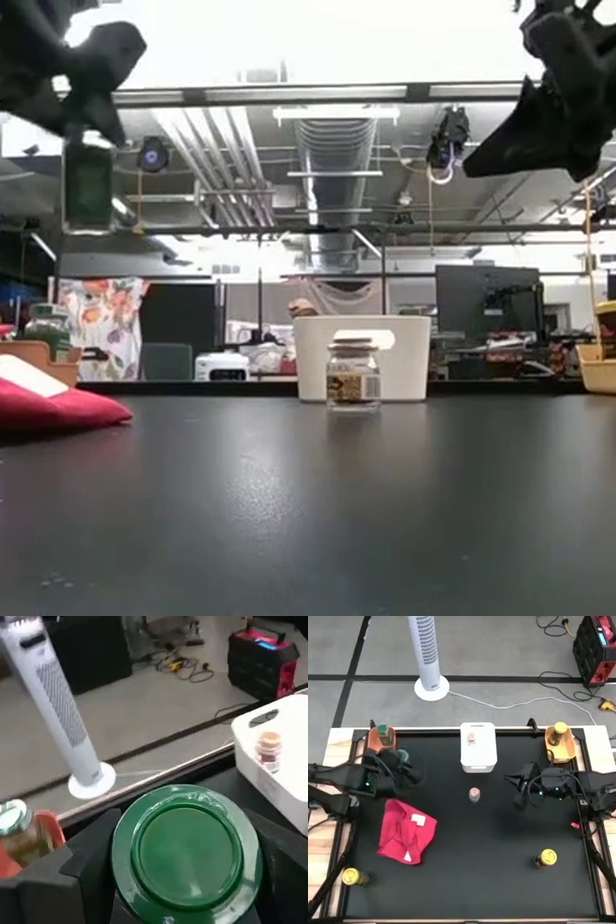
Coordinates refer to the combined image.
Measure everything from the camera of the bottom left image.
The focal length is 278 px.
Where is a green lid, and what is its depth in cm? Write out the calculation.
Position in the image: (182, 847)
Opposite edges: (110, 854), (261, 854)
Size in the image = 261 - 110 = 151 px
Actual size ~ 4.5 cm
Distance = focal length * actual size / size in the image = 278 * 4.5 / 151 = 8.3 cm
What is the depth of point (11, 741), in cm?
218.7
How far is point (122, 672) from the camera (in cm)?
257.6
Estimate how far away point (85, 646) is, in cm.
228.4
